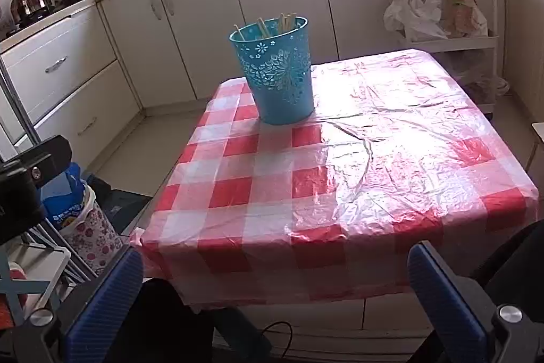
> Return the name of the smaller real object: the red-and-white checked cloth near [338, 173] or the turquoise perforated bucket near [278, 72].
The turquoise perforated bucket.
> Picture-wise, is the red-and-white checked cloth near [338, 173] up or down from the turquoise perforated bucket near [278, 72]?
Down.
